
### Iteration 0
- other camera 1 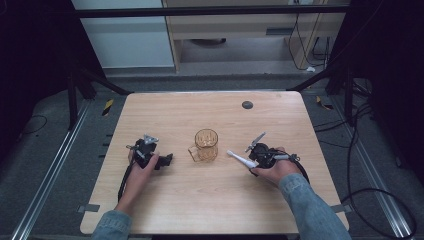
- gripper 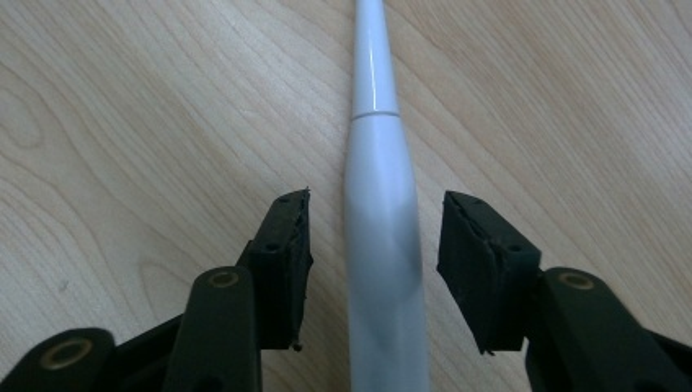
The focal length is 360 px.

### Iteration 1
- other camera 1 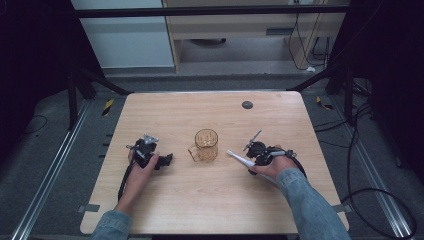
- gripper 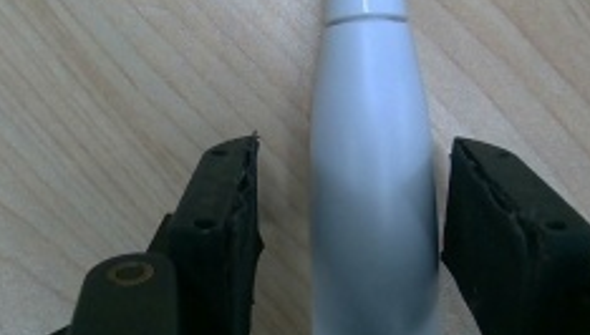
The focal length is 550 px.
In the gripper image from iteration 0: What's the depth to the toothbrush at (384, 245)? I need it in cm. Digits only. 9.2
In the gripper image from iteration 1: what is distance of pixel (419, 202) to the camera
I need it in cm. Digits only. 8.8
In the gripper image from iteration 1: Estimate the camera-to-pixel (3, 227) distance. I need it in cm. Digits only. 11.7
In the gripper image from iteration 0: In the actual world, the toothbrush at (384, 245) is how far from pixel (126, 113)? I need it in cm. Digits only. 10.0
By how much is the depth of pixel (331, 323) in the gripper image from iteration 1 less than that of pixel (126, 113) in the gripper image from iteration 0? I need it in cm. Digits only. 3.2
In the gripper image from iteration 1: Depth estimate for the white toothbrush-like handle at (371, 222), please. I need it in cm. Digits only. 8.6
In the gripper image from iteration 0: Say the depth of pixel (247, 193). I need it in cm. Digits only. 12.5
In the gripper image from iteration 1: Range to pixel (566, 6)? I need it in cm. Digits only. 11.5
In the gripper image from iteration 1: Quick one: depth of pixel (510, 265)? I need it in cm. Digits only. 7.3
